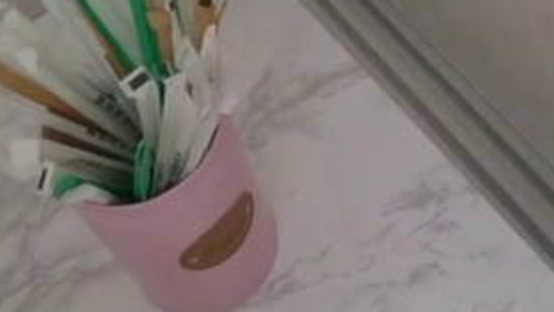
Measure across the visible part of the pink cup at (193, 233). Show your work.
Physical size ≈ 9.5 cm
Endpoints: (128, 273), (261, 192)
Size in the image = √((261 - 128)² + (273 - 192)²) = 156 px
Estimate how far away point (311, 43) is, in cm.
62.0
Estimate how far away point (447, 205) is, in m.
0.54
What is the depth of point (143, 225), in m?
0.41
